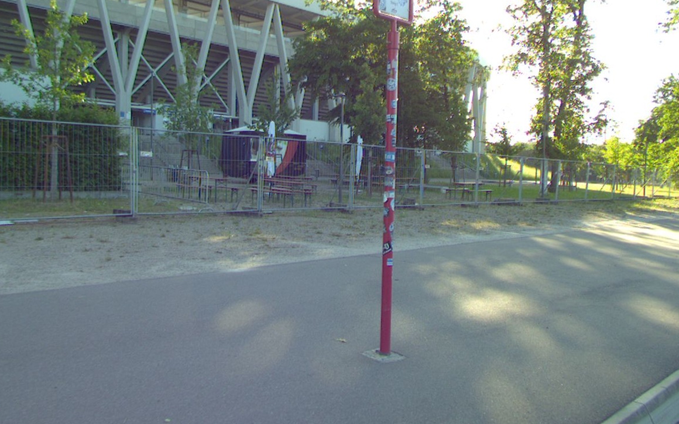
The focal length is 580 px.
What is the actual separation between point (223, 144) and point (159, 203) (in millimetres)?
18406

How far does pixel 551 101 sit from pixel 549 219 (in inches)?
784

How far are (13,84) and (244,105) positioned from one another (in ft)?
168

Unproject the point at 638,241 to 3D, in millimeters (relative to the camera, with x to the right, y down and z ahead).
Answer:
(6305, 579, 13392)

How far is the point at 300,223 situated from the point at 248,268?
222 inches

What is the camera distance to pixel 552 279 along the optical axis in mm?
8010

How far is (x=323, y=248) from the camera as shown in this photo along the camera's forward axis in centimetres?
960

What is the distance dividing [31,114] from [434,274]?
1333 centimetres

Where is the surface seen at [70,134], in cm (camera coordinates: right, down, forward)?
(-820, -226, 1678)

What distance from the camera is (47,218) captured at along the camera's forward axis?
37.8 ft

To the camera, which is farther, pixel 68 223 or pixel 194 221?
pixel 194 221

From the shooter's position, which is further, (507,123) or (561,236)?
(507,123)

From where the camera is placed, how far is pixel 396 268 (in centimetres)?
825

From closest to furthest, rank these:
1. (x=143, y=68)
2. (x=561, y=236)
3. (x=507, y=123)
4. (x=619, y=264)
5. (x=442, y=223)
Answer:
(x=619, y=264) < (x=561, y=236) < (x=442, y=223) < (x=507, y=123) < (x=143, y=68)

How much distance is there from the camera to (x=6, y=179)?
15.4 meters

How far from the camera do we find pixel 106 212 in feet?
43.0

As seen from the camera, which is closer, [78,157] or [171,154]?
[78,157]

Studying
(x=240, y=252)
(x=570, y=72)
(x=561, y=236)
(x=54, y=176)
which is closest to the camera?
(x=240, y=252)

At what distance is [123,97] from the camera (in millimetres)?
55339

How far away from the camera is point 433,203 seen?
2197 centimetres

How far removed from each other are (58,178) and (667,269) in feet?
49.3

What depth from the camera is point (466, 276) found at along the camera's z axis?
310 inches

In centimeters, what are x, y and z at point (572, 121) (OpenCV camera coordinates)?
(1413, -536, 3767)
